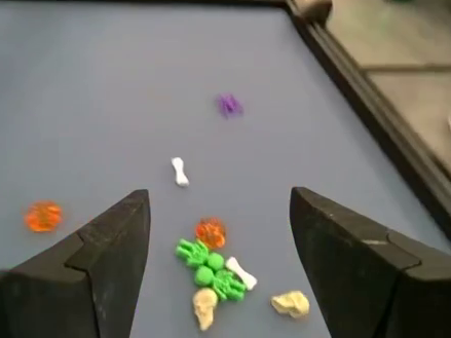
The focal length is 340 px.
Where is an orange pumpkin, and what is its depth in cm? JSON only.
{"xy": [42, 215], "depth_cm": 24.6}
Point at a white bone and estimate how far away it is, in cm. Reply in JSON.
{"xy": [180, 172], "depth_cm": 29.2}
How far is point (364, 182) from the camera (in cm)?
31.8
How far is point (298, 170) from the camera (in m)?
0.316
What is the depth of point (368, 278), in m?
0.068
